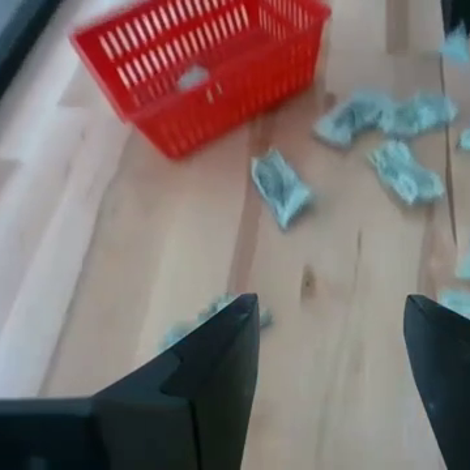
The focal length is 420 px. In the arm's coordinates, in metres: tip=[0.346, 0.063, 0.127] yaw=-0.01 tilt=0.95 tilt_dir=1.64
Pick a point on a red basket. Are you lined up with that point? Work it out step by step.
Red basket: at (248, 39)
Spot straight below the gripper: (344, 413)
Offset right in the picture ≈ -0.058 m
Offset up in the picture ≈ 0.285 m
Picture right, in the arm's axes = (cos(yaw), sin(yaw)) = (cos(-0.01), sin(-0.01)) = (1.000, -0.010)
Picture up, in the arm's axes = (-sin(yaw), cos(yaw)) = (0.010, 1.000)
Move = offset right * picture right + offset up * picture up = -0.058 * (1.000, -0.010) + 0.285 * (0.010, 1.000) = (-0.055, 0.286) m
Goal = tip + move = (0.346, 0.063) + (-0.055, 0.286) = (0.291, 0.349) m
Distance to move = sqrt((-0.055)^2 + 0.286^2) = 0.291 m
Lined up (within 0.02 m)? 0.291 >= 0.02, so no
